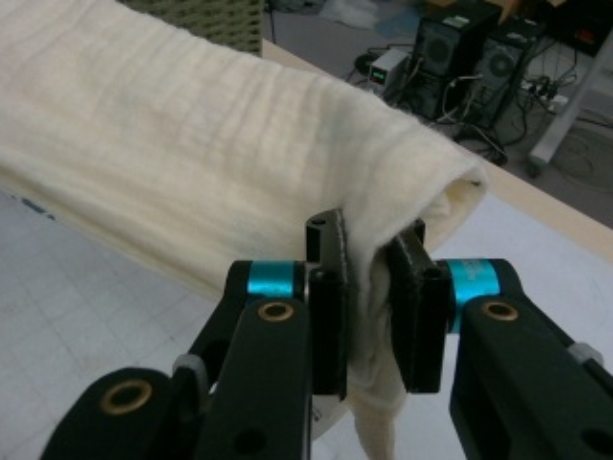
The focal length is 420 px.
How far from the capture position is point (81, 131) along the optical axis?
14.4 cm

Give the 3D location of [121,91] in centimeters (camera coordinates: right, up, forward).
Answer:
(-6.7, 5.0, 15.2)

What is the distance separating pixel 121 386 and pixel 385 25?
260.2 centimetres

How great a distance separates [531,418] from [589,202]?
1652 mm

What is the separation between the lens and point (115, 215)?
0.424ft

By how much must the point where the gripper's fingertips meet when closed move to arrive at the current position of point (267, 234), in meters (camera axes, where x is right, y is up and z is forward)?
(-0.023, 0.005, 0.009)

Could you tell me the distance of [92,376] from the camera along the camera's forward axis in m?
0.237

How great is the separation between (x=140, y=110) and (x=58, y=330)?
17.4cm

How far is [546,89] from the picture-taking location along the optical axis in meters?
1.838

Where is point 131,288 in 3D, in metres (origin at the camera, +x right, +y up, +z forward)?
(-0.115, -0.039, 0.277)

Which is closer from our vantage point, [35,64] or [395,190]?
[395,190]

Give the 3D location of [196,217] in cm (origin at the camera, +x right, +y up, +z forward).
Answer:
(-3.2, 0.4, 12.3)

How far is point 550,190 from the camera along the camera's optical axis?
1415mm

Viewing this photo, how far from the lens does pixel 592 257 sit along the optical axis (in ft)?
1.091

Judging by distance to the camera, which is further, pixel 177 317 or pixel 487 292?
pixel 177 317

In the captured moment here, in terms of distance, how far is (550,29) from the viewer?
2.322m

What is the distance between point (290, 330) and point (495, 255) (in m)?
0.307

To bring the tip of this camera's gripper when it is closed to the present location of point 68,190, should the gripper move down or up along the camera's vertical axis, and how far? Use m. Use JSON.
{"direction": "up", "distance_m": 0.019}

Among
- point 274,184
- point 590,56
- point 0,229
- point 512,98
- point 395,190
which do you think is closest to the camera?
point 395,190

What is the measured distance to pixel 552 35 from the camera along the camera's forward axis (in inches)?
91.79

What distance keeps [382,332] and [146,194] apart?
0.082 metres

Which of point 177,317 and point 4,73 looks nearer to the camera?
point 4,73

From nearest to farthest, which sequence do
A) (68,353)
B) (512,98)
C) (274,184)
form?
(274,184)
(68,353)
(512,98)

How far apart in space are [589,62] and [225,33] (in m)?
2.510

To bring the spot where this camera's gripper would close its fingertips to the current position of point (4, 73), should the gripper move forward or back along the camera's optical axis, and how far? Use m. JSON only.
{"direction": "forward", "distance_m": 0.041}

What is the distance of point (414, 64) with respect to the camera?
1.585 m

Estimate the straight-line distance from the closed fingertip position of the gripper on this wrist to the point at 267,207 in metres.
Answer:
0.028
